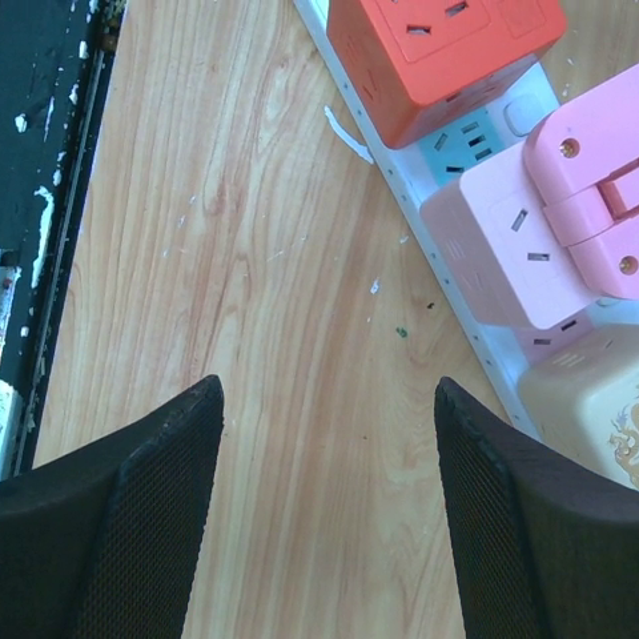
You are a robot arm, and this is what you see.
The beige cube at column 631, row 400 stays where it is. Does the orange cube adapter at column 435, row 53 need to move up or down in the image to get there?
Down

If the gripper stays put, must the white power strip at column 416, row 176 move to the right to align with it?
No

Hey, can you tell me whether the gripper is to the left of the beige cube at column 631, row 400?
Yes

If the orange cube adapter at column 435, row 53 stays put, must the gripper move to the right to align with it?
Yes

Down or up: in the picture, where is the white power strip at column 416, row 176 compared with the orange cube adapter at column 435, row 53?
Down

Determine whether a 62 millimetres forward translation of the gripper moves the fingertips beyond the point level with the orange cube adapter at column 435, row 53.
No

